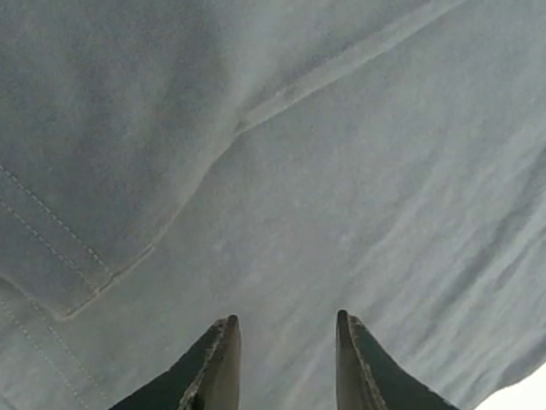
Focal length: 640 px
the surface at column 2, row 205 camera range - 0.162 m
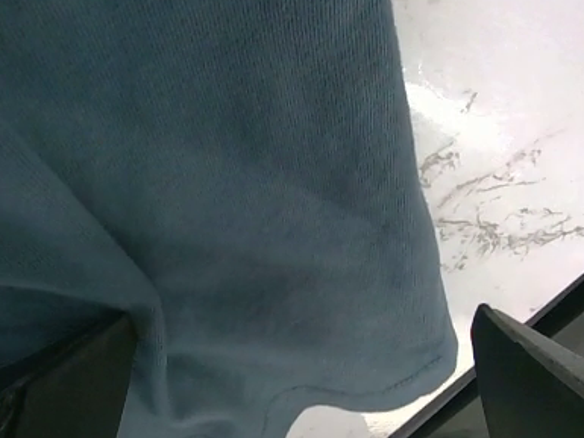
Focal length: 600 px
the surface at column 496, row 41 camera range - 0.135 m
